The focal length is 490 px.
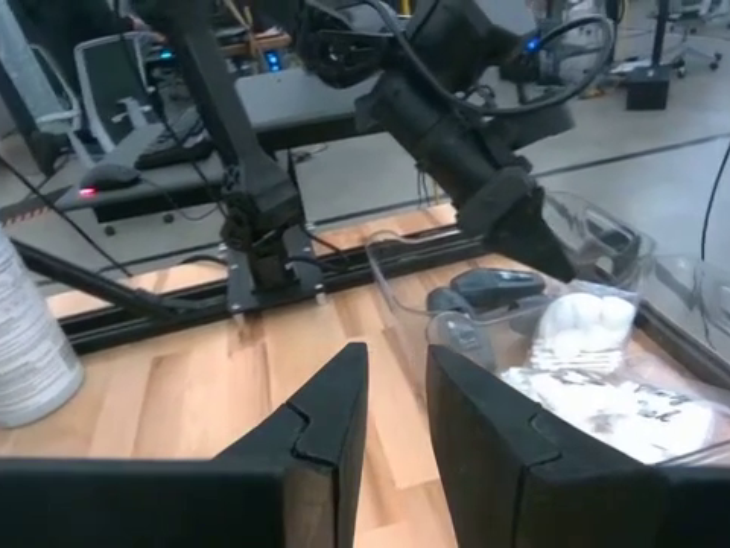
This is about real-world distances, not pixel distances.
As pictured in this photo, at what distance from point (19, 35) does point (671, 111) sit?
5.251 metres

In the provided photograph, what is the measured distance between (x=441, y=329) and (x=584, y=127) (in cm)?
376.4

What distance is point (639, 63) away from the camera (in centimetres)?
428.7

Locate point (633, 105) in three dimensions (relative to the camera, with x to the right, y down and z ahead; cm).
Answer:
(210.1, -131.4, 385.4)

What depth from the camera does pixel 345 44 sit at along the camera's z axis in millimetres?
372

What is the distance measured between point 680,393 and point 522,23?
1.028 ft

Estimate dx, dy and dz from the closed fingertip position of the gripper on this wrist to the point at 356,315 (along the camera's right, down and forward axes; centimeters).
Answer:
(-1.9, 3.2, 49.4)

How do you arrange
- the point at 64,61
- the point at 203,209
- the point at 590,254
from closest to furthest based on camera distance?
1. the point at 590,254
2. the point at 203,209
3. the point at 64,61

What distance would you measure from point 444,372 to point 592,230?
541mm

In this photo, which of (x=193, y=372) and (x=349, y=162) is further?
(x=349, y=162)

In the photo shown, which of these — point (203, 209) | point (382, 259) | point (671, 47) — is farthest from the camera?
point (671, 47)

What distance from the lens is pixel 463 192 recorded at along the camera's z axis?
38.1 centimetres

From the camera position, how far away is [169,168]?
1010 millimetres

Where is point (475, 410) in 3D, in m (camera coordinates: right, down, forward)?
(0.017, 0.021, 0.075)

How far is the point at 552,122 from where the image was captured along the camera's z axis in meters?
0.372

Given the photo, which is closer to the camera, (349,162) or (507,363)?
(507,363)

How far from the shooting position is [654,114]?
12.092 ft

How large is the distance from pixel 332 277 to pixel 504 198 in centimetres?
35.4

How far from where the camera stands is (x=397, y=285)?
2.126ft

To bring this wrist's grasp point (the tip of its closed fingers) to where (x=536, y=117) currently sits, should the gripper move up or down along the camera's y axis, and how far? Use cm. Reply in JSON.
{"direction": "up", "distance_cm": 13.7}

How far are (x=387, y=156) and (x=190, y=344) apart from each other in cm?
325.4

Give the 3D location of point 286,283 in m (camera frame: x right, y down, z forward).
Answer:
(-0.101, 0.013, 0.637)

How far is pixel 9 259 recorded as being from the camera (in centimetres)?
47.8

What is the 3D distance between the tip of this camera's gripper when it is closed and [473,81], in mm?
303

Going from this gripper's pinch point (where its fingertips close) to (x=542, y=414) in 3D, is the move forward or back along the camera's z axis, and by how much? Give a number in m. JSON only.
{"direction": "back", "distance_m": 0.038}

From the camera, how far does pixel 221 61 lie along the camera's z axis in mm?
532

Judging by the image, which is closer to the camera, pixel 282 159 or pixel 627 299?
pixel 627 299
